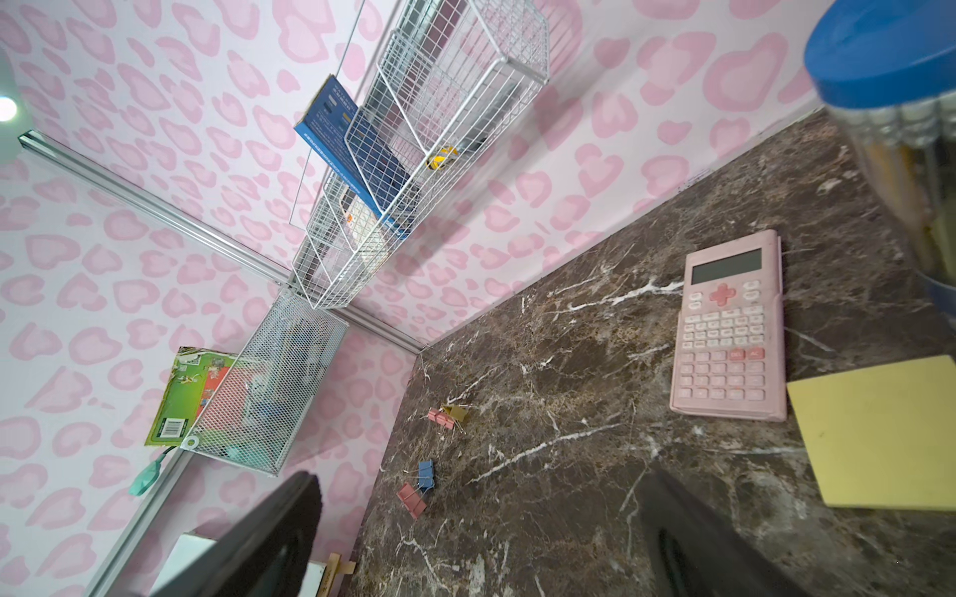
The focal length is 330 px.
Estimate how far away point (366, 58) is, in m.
0.449
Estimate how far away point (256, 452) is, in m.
0.671
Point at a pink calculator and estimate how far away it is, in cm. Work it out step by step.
Location: (728, 355)
Opposite edges: (728, 242), (728, 417)
Span in the image = 417 - 242 = 175 px
Real span ≈ 16.0 cm
Depth = focal length × real span / span in the image = 330 × 16.0 / 175 = 30.2 cm
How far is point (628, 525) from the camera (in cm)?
30.2
